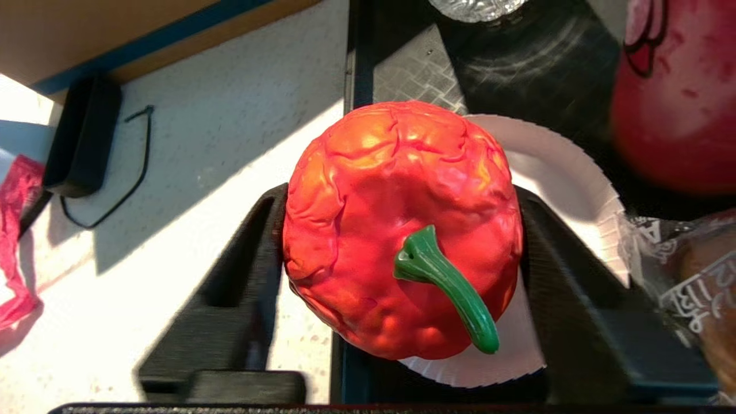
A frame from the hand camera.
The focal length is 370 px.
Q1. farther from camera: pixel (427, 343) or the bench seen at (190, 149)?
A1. the bench seen at (190, 149)

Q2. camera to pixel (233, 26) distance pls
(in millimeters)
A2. around 282 mm

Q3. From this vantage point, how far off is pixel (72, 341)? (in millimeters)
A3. around 240 mm

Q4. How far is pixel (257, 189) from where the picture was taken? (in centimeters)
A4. around 23.2 cm

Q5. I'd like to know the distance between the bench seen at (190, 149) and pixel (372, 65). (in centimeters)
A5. around 14.2 cm

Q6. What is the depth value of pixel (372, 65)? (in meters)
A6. around 0.220 m

